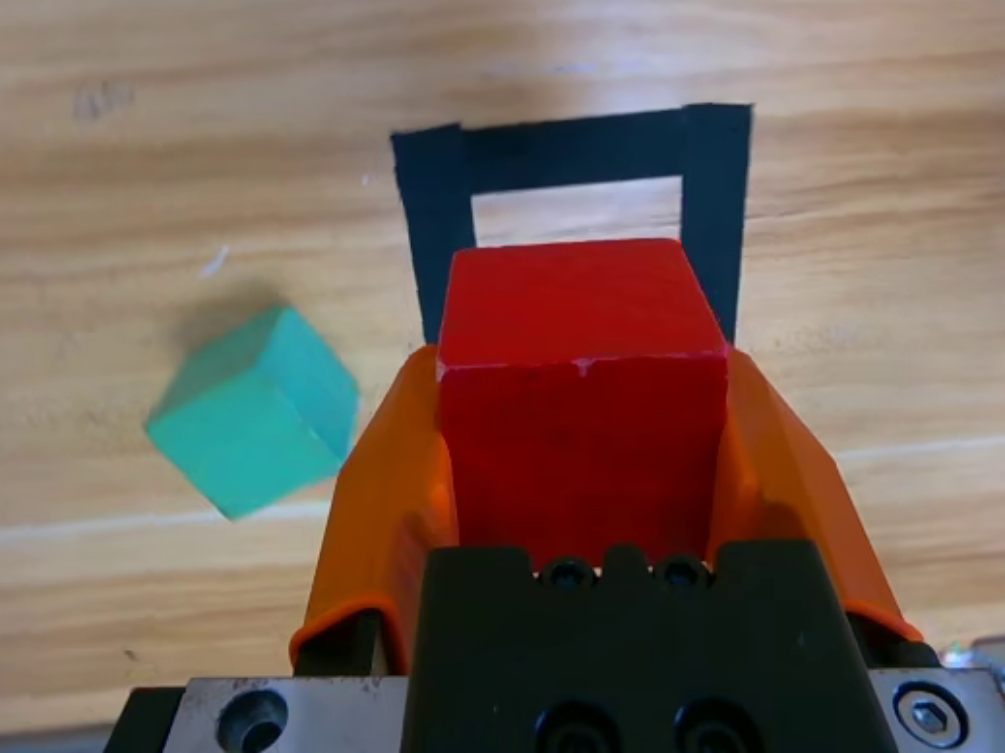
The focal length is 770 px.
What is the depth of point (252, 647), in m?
0.309
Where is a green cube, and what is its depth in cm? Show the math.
Pixel: (252, 419)
Edges: (190, 480), (332, 351)
Size in the image = sqrt((332 - 190)^2 + (480 - 351)^2) = 192 px
True size ≈ 5.5 cm
Depth = focal length * true size / size in the image = 770 * 5.5 / 192 = 22.1 cm
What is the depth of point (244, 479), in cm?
21.7
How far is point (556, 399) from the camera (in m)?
0.108
